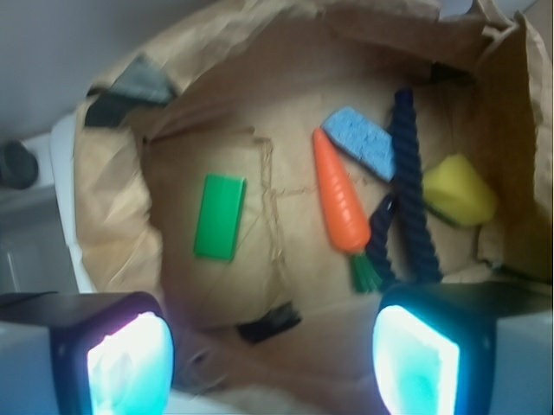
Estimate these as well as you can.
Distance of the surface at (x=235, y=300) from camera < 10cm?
no
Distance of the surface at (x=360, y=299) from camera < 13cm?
no
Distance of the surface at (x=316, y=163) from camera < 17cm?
no
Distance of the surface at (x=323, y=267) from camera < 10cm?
no
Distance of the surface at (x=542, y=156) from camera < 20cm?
yes
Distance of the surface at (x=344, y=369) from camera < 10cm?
no
